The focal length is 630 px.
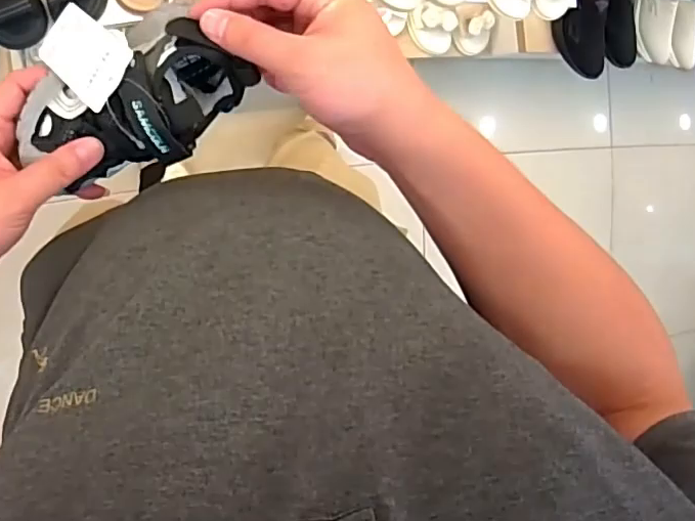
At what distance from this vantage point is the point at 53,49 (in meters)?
0.353

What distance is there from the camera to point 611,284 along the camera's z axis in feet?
1.138

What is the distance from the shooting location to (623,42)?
47.00 inches

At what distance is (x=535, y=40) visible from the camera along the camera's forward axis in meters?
1.189

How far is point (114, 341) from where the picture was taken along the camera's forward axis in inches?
10.49

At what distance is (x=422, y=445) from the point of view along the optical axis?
219 millimetres

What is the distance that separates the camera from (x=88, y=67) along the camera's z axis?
1.102 feet

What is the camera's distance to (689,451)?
10.81 inches

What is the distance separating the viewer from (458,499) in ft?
0.651
